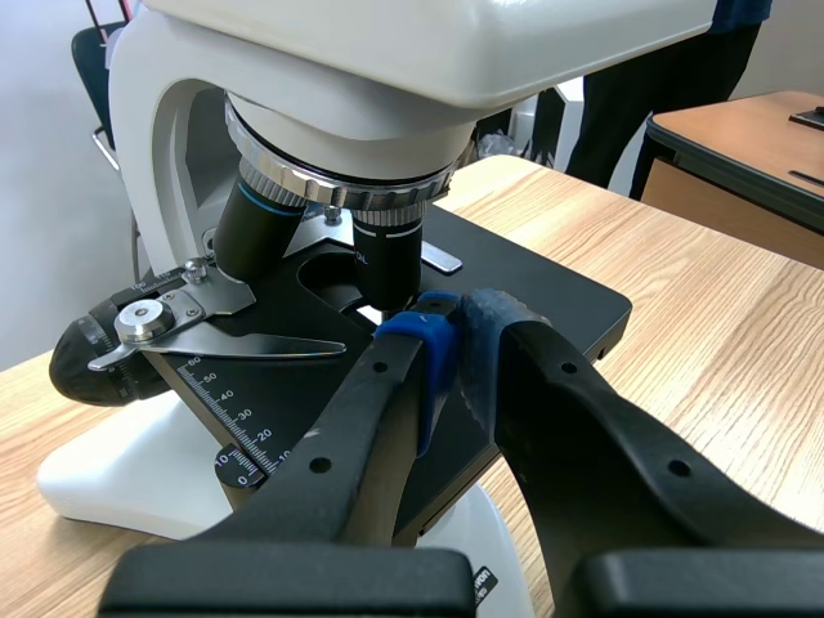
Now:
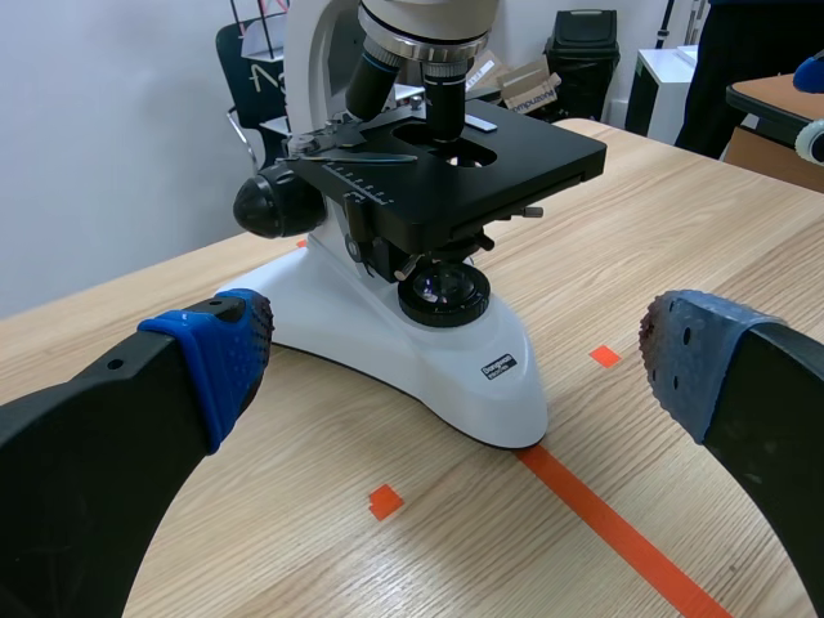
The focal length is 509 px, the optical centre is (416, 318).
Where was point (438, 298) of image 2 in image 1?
hidden
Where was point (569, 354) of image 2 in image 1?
hidden
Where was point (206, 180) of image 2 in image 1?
[72, 211]
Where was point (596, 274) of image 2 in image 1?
hidden
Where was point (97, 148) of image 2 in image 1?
out of view
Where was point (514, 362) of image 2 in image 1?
[494, 580]
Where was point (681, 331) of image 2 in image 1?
on the gripper
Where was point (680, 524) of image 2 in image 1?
out of view
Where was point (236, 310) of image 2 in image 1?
on the gripper
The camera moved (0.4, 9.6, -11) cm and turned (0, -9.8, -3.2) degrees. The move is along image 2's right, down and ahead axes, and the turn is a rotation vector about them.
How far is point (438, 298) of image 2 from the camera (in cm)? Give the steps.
In image 1: hidden, so can't triangulate
Estimated depth: about 34.0 cm
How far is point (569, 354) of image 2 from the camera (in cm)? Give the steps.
In image 1: hidden, so can't triangulate
Estimated depth: about 41.7 cm
